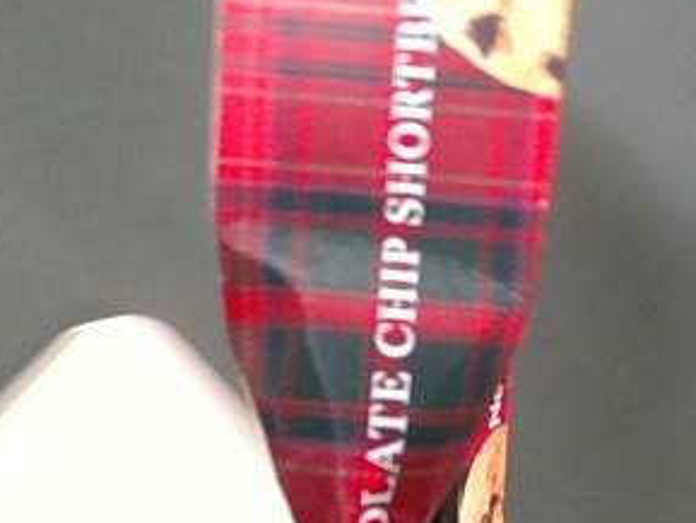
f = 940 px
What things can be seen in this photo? a tartan shortbread package, a white rounded object, a grey background
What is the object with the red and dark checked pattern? a package of chocolate chip shortbread
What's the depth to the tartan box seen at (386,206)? 9.7 cm.
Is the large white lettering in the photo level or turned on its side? It is turned on its side, running up the photo.
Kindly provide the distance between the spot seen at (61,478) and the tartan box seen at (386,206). 39.0 cm.
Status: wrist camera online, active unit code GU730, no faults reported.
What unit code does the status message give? The unit code is GU730.
